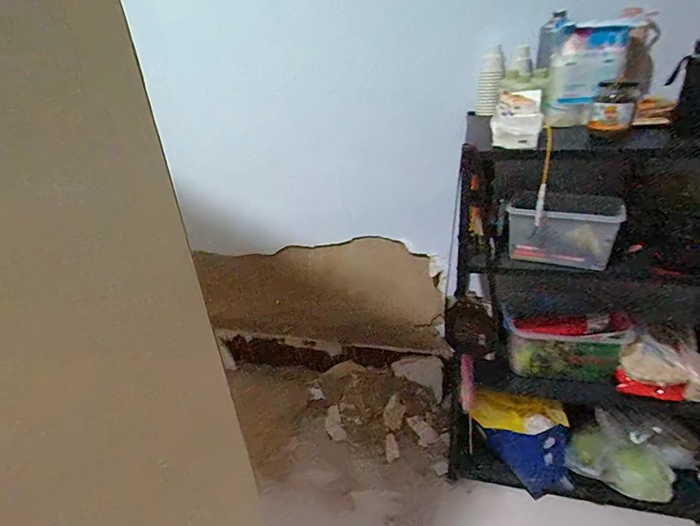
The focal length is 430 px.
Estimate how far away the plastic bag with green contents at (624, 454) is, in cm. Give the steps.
Opposite edges: (594, 414), (699, 463)
Physical size ≈ 33.6 cm
Apparent size = sqrt((699 - 594)^2 + (463 - 414)^2) = 116 px
Distance from the camera = focal length * physical size / apparent size = 430 * 33.6 / 116 = 124.6 cm
